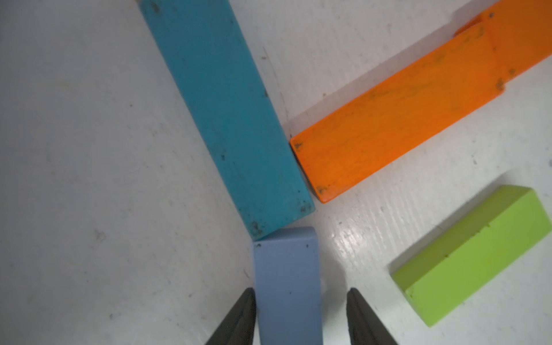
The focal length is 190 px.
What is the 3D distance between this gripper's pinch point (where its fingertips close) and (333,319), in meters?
0.03

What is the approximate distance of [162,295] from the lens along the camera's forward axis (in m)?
0.09

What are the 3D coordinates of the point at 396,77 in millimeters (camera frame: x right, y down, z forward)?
(41, -39, 76)

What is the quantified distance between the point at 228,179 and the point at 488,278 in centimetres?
12.5

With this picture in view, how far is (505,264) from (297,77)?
0.12m

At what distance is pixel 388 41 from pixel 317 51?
0.03 metres

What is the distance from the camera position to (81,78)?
0.08m

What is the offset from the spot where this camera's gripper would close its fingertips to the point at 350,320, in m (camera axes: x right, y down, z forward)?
(0.025, 0.004, -0.014)

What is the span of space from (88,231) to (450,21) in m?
0.18

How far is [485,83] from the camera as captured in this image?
7.8 centimetres

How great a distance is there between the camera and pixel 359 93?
8.6cm

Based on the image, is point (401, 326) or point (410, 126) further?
point (401, 326)

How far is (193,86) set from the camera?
7.0 centimetres

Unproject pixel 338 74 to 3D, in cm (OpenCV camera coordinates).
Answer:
(2.0, -4.4, 8.3)

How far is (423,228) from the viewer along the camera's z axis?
0.312 feet

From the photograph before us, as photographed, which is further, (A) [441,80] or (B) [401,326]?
(B) [401,326]

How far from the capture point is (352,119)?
0.251 ft

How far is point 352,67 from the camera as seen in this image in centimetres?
8.3

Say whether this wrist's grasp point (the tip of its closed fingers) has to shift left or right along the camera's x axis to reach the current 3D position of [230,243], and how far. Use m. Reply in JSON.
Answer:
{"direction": "left", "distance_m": 0.028}

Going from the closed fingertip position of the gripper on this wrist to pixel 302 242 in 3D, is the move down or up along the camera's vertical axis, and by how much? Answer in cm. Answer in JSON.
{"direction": "up", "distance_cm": 2.9}

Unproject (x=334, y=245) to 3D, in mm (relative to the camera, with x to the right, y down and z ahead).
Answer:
(21, 28, 93)

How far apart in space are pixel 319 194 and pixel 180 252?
67 mm

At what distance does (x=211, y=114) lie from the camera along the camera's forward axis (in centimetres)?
7.2

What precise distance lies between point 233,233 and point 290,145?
46mm
